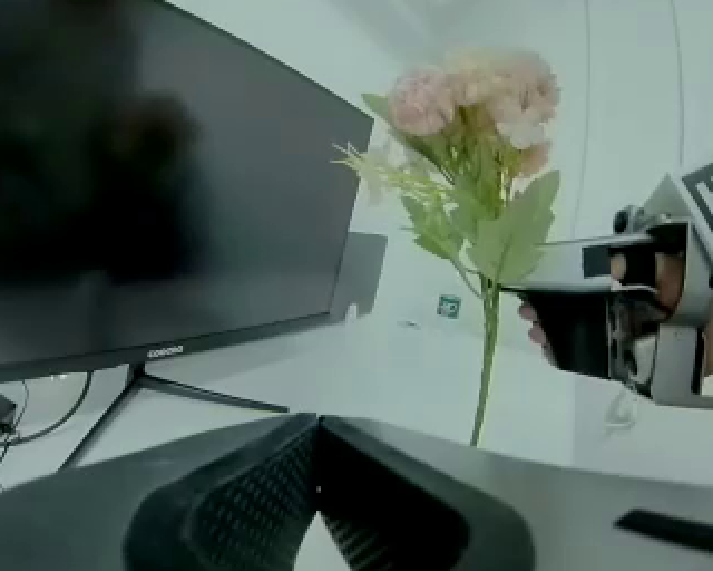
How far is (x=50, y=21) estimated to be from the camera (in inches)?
5.64

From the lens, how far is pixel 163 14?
0.691 feet

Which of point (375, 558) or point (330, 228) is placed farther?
point (330, 228)

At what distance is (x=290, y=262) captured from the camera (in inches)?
18.50

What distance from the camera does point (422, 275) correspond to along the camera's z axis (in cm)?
99.9

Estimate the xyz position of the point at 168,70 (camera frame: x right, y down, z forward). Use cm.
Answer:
(-16.6, -19.2, 23.7)

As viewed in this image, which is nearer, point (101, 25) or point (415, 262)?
point (101, 25)

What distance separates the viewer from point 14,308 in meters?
0.198

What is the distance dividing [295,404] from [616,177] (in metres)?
1.058

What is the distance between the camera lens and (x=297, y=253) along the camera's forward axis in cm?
47.6

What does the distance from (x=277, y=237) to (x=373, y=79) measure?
0.651 m

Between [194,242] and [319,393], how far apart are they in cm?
32.4

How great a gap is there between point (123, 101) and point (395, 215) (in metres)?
0.853

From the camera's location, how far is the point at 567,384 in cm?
77.7

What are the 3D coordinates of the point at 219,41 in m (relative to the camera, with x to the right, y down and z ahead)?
(-0.131, -0.240, 0.264)

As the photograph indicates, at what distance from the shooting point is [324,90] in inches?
15.97

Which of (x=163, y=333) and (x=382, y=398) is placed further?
(x=382, y=398)
